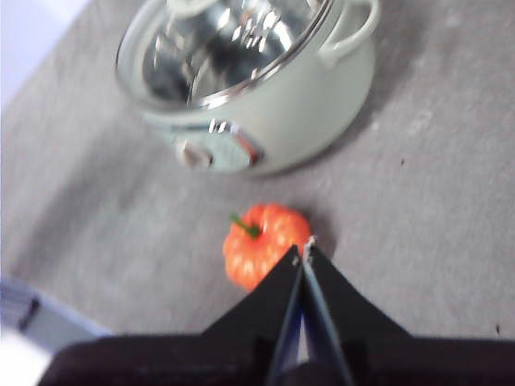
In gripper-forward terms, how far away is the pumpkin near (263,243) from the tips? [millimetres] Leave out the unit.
196
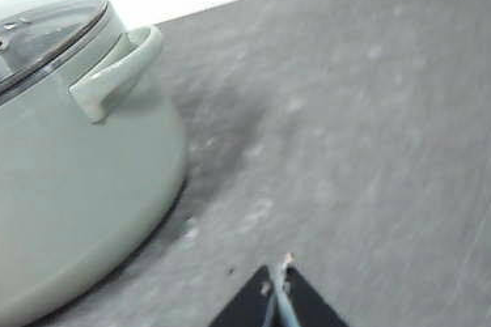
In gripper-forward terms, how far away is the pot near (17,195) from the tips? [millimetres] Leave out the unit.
167
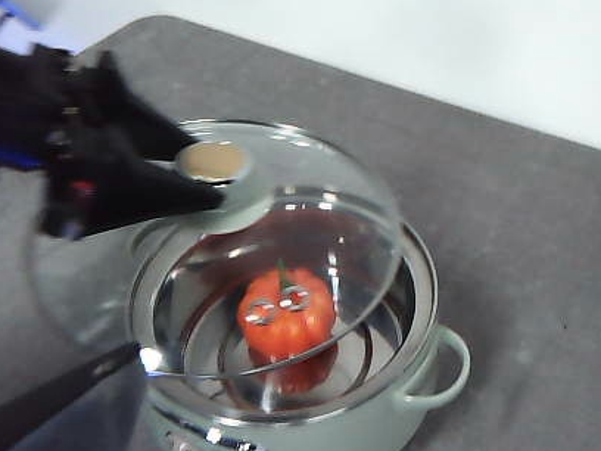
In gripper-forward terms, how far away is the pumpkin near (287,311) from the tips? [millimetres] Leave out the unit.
356
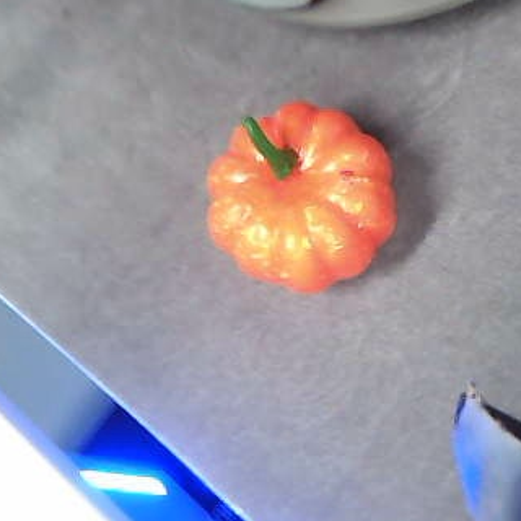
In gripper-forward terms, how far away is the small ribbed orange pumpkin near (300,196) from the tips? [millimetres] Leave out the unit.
178
